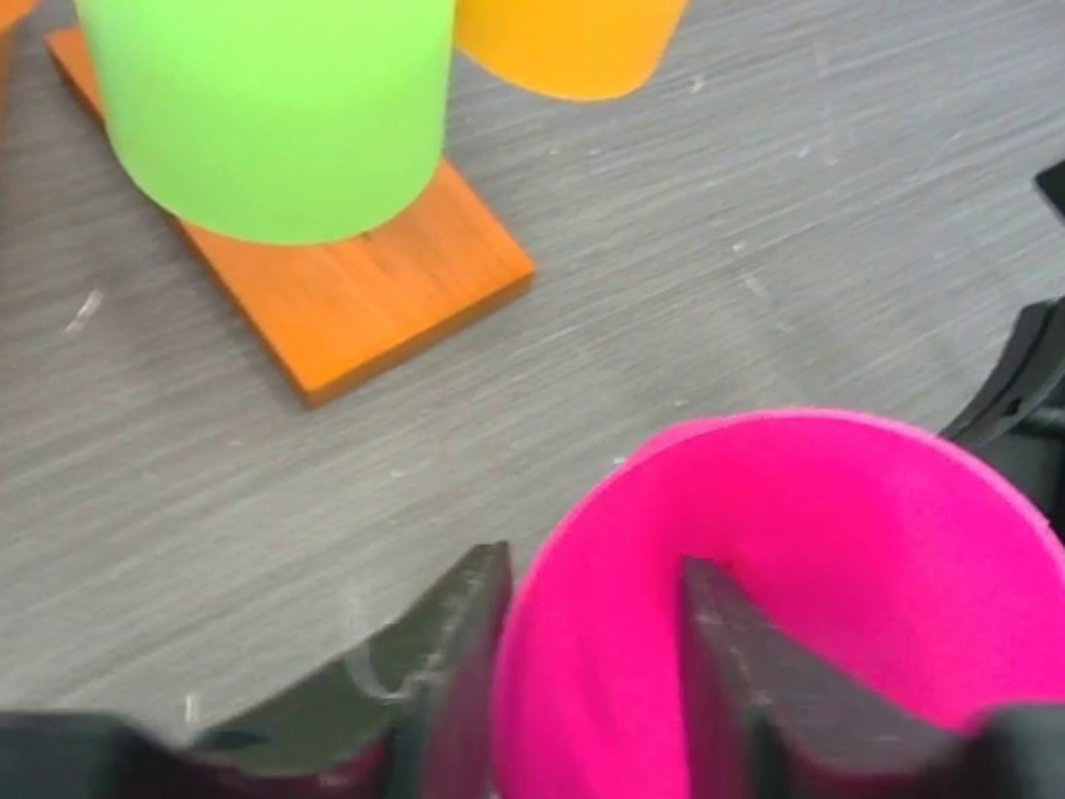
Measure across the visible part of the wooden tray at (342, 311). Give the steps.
Physical size ≈ 11.7 cm
Opposite edges: (246, 315), (468, 190)
Size in pixels = √((468 - 246)² + (315 - 190)²) = 255 px
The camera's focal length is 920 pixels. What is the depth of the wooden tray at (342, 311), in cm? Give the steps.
Depth = focal length × physical size / size in pixels = 920 × 11.7 / 255 = 42.2 cm
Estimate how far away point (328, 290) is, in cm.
38.7
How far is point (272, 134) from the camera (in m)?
0.190
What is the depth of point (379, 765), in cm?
6.8
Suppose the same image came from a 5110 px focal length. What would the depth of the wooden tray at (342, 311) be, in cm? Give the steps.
Depth = focal length × physical size / size in pixels = 5110 × 11.7 / 255 = 234.5 cm
